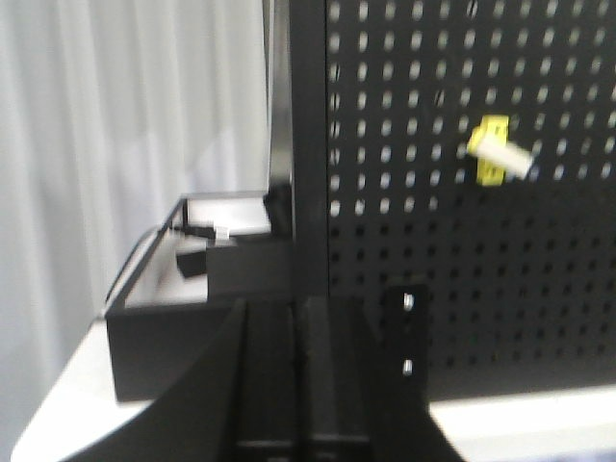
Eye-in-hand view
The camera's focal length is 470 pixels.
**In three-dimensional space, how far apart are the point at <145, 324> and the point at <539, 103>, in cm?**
29.2 cm

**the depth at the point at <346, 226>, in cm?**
29.8 cm

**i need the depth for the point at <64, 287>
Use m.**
1.039 m

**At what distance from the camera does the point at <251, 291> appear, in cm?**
34.5 cm

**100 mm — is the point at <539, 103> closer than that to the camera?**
nope

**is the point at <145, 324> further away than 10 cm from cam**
yep

